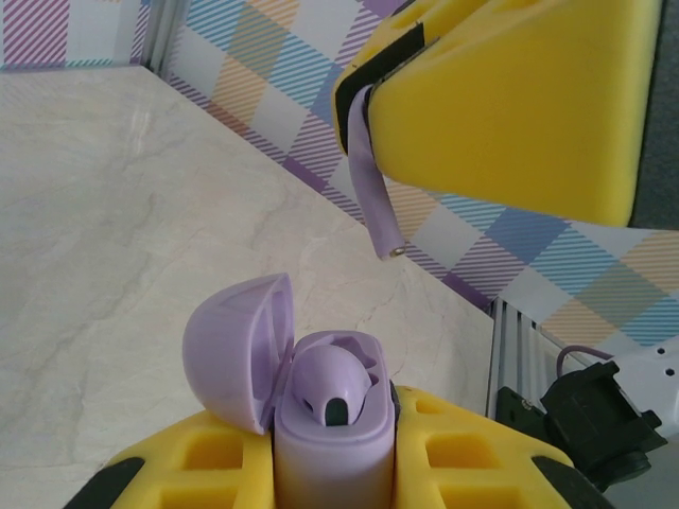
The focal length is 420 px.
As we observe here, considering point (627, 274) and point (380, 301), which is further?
point (627, 274)

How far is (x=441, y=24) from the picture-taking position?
82 millimetres

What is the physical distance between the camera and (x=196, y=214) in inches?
19.24

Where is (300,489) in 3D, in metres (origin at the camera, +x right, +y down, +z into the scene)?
(-0.005, 0.036, 0.064)

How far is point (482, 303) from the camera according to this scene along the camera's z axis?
0.73 meters

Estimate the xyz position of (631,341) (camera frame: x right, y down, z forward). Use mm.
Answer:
(480, 138, 663)

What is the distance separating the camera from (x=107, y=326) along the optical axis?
0.34 m

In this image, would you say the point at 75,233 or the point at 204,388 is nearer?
the point at 204,388

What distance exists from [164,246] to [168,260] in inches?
0.76

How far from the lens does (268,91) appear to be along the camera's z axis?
0.71 meters

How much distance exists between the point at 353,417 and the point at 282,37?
0.71 meters

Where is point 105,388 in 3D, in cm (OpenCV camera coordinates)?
(-16.6, 9.7, 30.1)

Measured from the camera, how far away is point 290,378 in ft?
0.24

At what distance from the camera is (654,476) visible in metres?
0.55

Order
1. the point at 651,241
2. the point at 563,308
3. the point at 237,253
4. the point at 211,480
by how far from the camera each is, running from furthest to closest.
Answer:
the point at 563,308 > the point at 651,241 > the point at 237,253 > the point at 211,480

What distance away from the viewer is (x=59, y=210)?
1.298 ft

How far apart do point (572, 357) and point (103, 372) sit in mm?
675

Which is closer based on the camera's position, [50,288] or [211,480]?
[211,480]

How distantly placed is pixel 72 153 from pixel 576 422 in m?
0.58

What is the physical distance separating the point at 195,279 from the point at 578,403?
37.6 centimetres

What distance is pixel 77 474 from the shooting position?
0.843 ft

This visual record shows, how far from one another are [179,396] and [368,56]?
0.31 meters

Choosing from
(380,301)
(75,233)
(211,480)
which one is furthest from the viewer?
(380,301)
